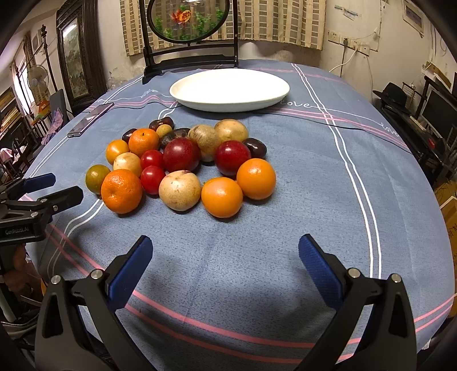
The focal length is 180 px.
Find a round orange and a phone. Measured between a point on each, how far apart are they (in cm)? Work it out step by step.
Round orange: at (256, 177), depth ≈ 14.9 cm
Phone: at (80, 128), depth ≈ 31.5 cm
Difference in the image plane ≈ 42.5 cm
Depth difference = 31.5 - 14.9 = 16.6 cm
Distance = √(difference in the image plane² + depth difference²) = √(42.5² + 16.6²) = 45.6 cm
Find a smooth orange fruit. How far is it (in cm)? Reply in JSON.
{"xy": [121, 187], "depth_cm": 14.5}
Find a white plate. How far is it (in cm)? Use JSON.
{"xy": [226, 89], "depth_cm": 36.2}
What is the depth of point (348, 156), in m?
0.20
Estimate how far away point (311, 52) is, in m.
0.81
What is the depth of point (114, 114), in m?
0.34
